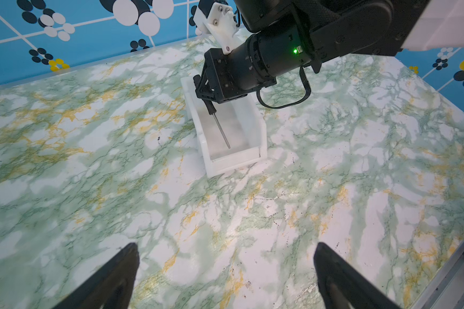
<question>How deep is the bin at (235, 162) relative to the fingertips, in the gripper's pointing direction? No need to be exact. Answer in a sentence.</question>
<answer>The bin at (235, 162) lies ahead of the gripper tips, along the gripper axis, by 9 in.</answer>
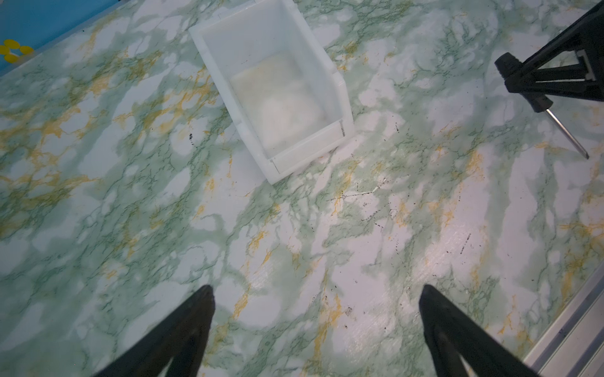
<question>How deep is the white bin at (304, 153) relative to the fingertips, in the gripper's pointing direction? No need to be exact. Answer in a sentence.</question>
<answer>The white bin at (304, 153) lies ahead of the gripper tips, along the gripper axis, by 7 in.</answer>
